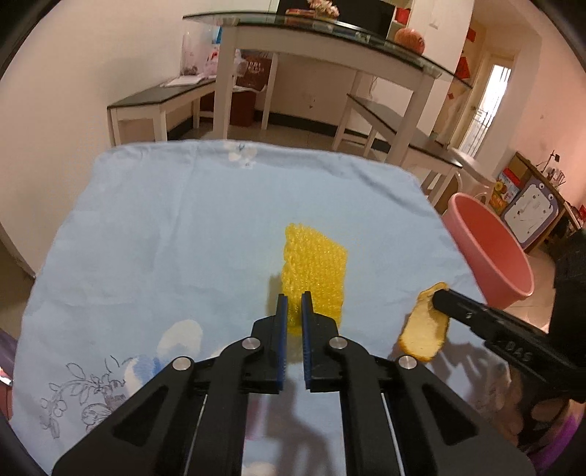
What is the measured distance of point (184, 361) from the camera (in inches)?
2.50

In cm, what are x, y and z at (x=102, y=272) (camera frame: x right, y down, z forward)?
(-17.3, 2.9, 14.7)

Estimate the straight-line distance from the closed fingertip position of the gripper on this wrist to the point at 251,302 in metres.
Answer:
0.051

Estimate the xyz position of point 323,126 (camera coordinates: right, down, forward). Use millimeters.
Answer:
(251, -962, 1717)

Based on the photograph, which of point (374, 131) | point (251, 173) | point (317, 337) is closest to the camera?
point (317, 337)

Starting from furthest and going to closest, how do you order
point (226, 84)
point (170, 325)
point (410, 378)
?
point (226, 84)
point (170, 325)
point (410, 378)

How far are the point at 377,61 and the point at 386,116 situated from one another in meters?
0.557

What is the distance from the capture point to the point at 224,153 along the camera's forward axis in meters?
0.288

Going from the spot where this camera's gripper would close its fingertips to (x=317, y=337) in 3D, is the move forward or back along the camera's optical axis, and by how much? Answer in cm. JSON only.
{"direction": "back", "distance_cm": 4.8}

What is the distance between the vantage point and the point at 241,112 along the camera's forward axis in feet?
4.945

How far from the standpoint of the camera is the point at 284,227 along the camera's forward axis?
23.0cm

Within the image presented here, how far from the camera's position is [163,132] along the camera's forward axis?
710 millimetres

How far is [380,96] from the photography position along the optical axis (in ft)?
4.773

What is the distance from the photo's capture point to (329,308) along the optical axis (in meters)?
0.141

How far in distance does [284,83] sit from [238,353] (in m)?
1.898

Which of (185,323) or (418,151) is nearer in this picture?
(185,323)

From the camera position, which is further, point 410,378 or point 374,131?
point 374,131

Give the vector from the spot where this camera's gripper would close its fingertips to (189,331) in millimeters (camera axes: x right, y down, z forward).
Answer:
(-75, 30, 10)

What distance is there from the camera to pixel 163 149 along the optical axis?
271 mm

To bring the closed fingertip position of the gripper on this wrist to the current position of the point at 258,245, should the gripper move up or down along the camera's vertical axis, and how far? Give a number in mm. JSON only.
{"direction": "up", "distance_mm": 31}

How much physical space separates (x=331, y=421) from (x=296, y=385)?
0.121 feet

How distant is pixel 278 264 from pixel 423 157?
804 mm

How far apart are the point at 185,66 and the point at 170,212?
148.3 cm

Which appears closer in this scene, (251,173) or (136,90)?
(251,173)

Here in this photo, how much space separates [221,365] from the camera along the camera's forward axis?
0.063m

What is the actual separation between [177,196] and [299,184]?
0.151m

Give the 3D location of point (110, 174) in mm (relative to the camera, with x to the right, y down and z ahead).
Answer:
(-251, -91, 221)
